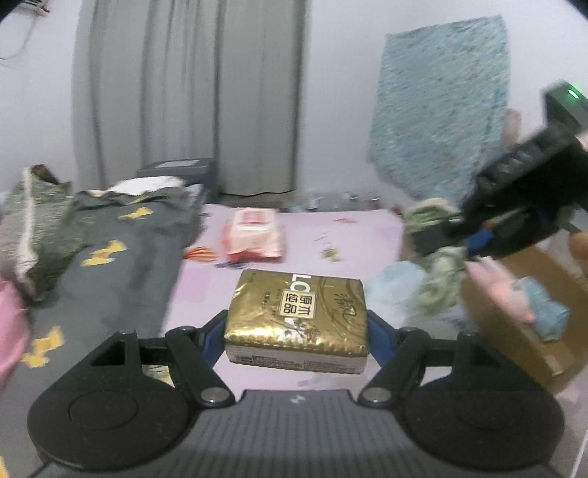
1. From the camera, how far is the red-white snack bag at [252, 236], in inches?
The red-white snack bag at [252, 236] sits 21.3 inches from the camera.
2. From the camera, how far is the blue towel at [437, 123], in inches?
The blue towel at [437, 123] sits 52.6 inches from the camera.
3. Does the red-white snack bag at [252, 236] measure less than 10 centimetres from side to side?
No.
